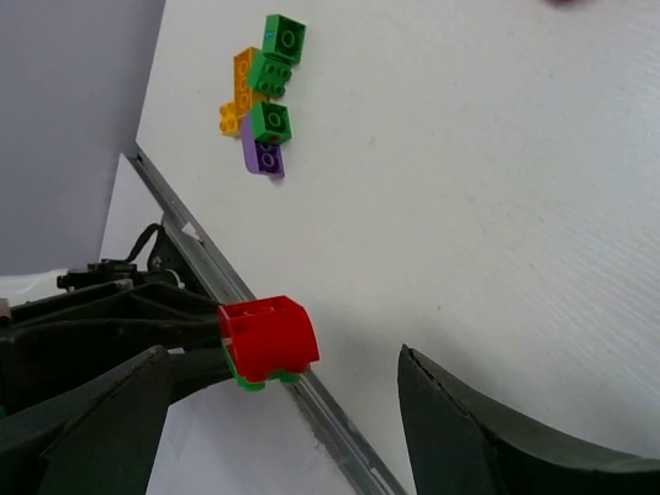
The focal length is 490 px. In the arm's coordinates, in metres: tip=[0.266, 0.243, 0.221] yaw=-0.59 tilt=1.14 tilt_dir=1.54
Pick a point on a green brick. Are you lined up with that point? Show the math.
Green brick: at (284, 33)
Going straight down, the gripper lands at: (558, 330)
Offset right in the image ≈ -0.222 m
Offset up in the image ≈ 0.253 m
Image right, in the arm's axes = (cos(yaw), sin(yaw)) = (cos(-0.59), sin(-0.59)) = (0.831, -0.556)
Image up, in the arm's axes = (-sin(yaw), cos(yaw)) = (0.556, 0.831)
Move = offset right * image right + offset up * image up = -0.222 * (0.831, -0.556) + 0.253 * (0.556, 0.831) = (-0.044, 0.334) m
New position = tip + move = (0.266, 0.243) + (-0.044, 0.334) = (0.222, 0.577) m
Length of the move = sqrt((-0.044)^2 + 0.334^2) = 0.337 m
Lined up (within 0.02 m)? 0.337 >= 0.02, so no
